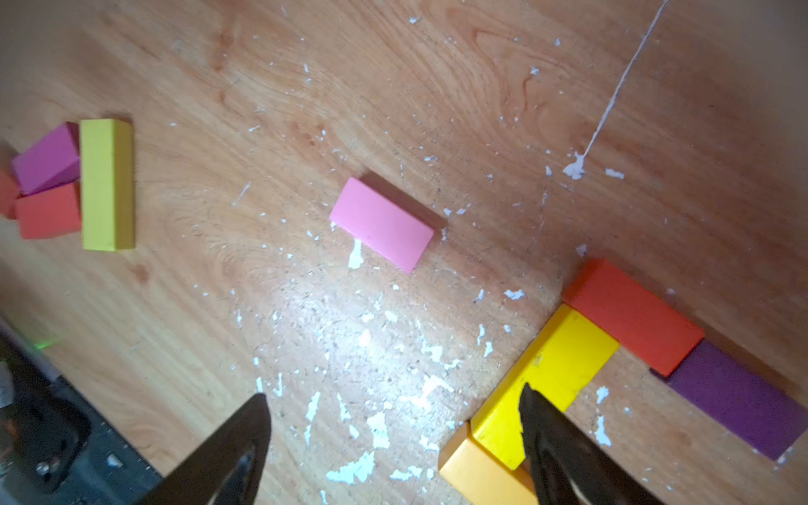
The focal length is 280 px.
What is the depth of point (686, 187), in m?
0.15
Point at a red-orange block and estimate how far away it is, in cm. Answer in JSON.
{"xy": [655, 332], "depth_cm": 14.7}
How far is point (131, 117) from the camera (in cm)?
21.7
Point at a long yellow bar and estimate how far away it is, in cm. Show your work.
Location: (570, 349)
Edge pixels: (487, 449), (592, 323)
Size in the image = √((592 - 487)² + (449 - 323)²) = 164 px
Actual size ≈ 8.9 cm
Distance from the camera = focal length · actual size / size in the image = 280 · 8.9 / 164 = 15.2 cm
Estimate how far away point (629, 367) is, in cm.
16.3
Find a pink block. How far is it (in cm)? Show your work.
Location: (374, 219)
Edge pixels: (339, 197), (422, 252)
Size in the image = √((422 - 339)² + (252 - 197)²) = 100 px
Actual size ≈ 6.0 cm
Distance from the camera = focal length · actual size / size in the image = 280 · 6.0 / 100 = 16.8 cm
